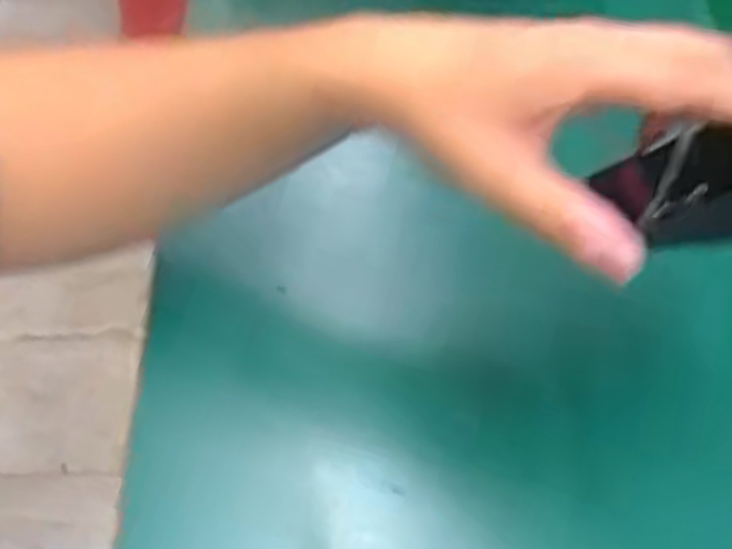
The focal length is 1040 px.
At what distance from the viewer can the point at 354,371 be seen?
525 millimetres

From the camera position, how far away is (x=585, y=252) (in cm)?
39.2

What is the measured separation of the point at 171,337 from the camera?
0.543m

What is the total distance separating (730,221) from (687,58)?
71mm

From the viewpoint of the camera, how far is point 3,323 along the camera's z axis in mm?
1274

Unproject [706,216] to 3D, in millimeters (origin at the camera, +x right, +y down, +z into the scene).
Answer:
(134, -23, 408)

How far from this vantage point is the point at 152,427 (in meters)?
0.523

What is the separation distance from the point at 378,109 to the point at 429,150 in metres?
0.026

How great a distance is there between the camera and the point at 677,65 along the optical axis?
374 millimetres

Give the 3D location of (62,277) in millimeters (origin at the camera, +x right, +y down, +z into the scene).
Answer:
(-380, 2, 1307)

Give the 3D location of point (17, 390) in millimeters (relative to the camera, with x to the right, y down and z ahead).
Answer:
(-415, 136, 1255)

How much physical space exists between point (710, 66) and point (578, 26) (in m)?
0.051

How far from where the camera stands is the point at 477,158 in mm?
395

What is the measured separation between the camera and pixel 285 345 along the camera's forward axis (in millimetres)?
537

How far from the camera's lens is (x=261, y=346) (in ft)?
1.762

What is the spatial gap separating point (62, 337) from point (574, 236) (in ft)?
3.281

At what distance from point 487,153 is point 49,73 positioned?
191mm
